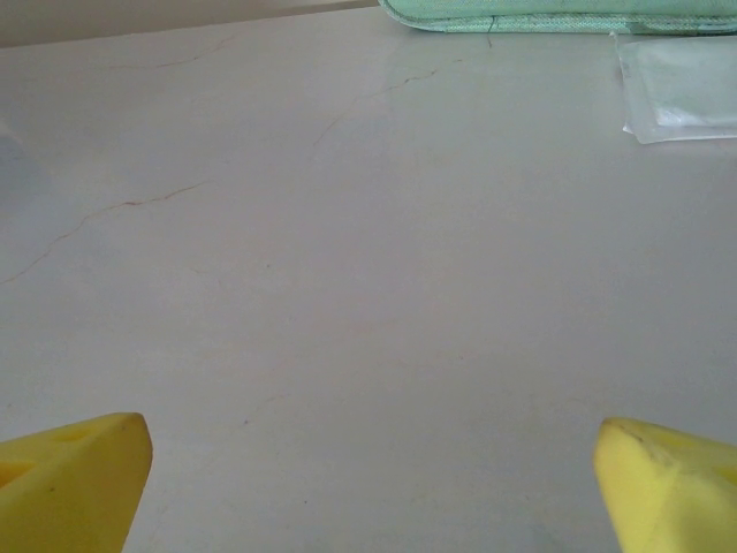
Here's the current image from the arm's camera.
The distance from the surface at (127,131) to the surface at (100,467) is 297 mm.
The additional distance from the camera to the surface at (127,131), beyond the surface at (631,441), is 232 mm.
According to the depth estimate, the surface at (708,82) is 237 mm from the camera.
